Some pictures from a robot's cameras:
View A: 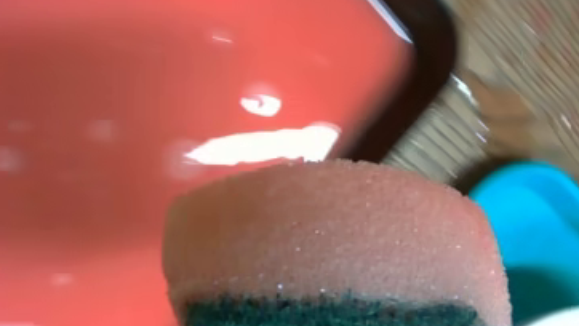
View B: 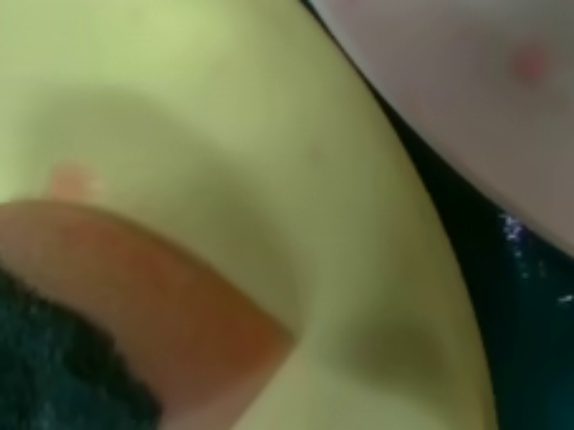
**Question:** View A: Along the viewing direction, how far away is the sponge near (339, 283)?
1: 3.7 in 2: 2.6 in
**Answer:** 2

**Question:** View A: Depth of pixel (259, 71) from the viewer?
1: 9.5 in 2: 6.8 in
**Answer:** 1

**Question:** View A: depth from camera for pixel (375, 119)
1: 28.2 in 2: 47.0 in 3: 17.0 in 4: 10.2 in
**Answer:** 4

